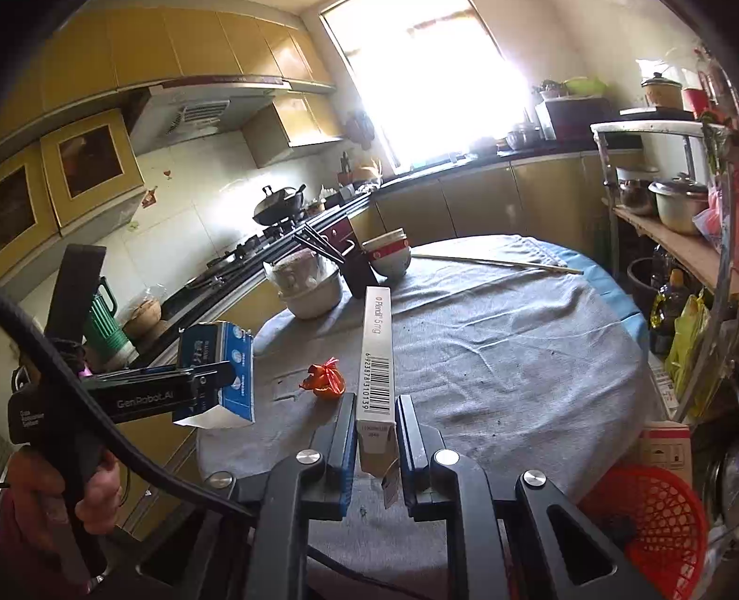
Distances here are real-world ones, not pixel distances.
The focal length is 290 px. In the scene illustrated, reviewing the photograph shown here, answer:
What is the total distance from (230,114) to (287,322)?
53.55 inches

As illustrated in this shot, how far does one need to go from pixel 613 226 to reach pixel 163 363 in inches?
59.54

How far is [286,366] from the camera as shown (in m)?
0.566

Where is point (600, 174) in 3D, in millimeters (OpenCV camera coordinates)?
(1219, -711, 1073)

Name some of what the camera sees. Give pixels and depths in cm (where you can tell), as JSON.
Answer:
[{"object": "basket", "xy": [651, 520]}, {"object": "orange wrapper", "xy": [324, 382], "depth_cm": 41.6}, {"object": "narrow white box", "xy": [379, 351], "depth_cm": 12.0}]

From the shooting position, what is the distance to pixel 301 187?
1516 mm

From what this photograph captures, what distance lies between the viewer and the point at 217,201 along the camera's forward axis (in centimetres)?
140.6

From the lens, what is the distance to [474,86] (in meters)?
1.593

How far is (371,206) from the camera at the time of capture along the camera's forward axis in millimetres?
1706

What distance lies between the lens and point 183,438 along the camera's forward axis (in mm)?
602

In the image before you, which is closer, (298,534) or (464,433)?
(298,534)

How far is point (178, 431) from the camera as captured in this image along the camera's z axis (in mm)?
597

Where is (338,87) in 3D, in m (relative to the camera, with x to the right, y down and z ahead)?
(-0.250, -1.724, 1.865)

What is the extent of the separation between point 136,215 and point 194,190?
38.0 cm

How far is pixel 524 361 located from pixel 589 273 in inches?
10.40

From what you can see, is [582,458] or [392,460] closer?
[392,460]

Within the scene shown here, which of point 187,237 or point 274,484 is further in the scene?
point 187,237

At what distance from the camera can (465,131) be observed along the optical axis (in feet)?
5.982
